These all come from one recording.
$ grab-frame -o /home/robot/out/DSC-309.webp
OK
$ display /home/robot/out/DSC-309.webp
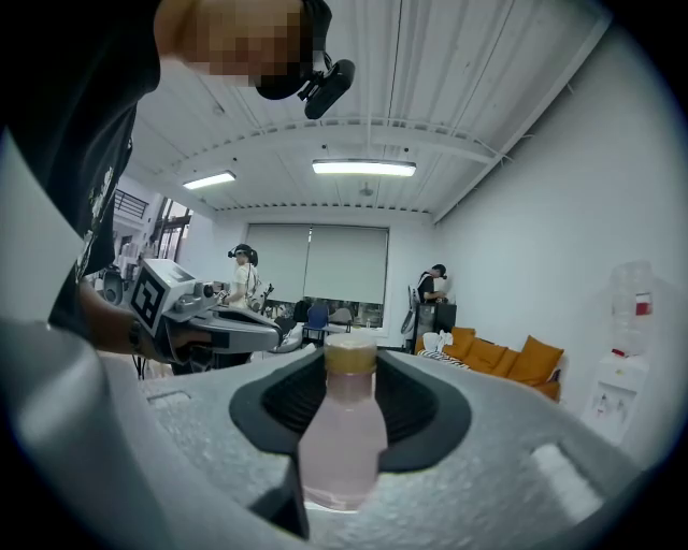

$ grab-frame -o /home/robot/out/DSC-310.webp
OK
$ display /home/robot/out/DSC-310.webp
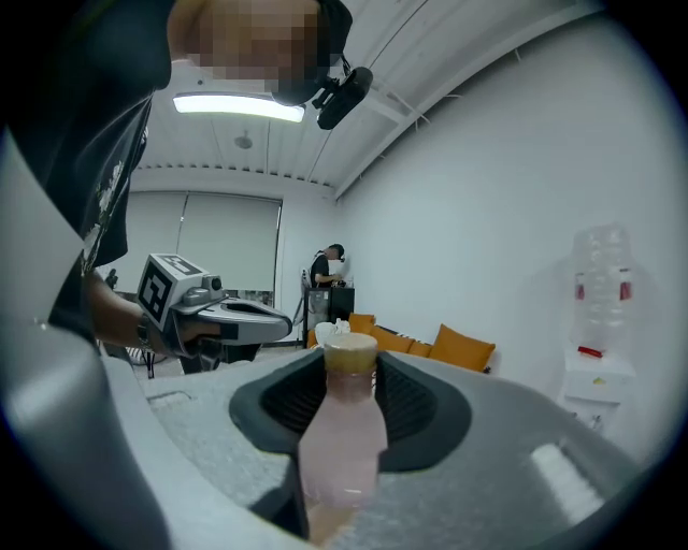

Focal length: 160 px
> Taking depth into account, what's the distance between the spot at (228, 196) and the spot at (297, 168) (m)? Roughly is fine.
1.4 meters
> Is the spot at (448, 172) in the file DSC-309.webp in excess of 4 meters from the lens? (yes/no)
no
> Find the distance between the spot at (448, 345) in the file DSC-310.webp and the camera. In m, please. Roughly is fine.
1.0 meters
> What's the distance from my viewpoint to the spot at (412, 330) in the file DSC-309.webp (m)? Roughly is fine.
2.7 meters
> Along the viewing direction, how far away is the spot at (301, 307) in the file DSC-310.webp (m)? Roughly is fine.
2.3 meters
